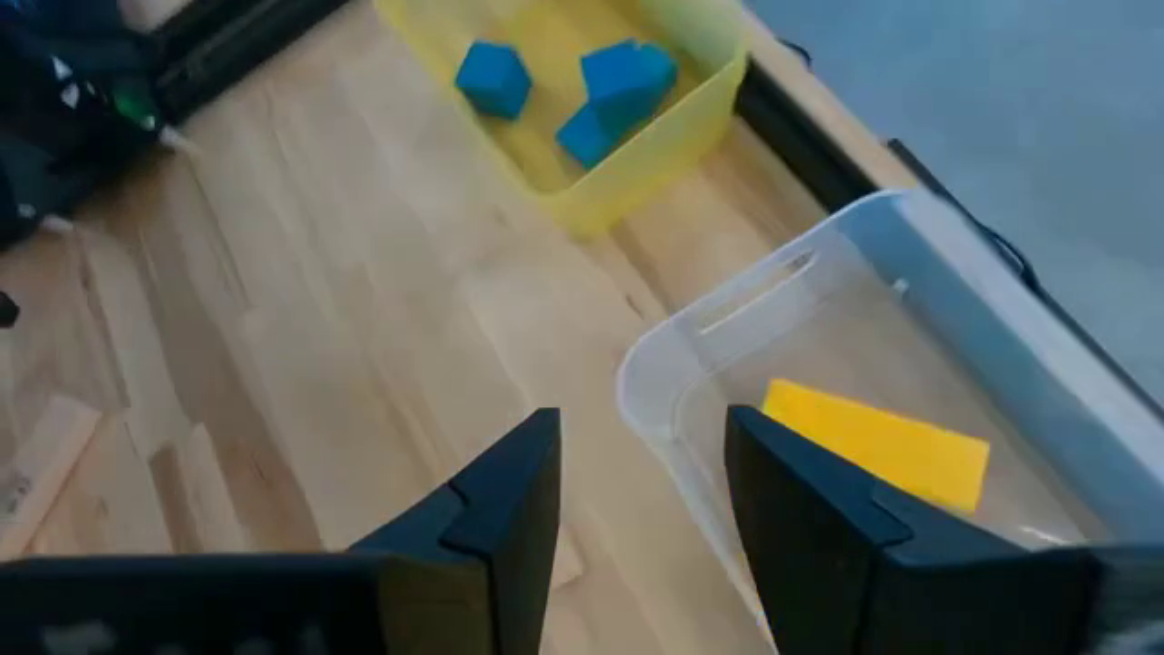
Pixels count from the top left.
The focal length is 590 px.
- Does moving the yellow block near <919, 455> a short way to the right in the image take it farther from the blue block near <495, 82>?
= yes
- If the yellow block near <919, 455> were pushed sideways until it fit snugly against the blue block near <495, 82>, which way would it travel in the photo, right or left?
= left
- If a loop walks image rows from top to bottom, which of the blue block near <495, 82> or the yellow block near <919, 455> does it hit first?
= the blue block
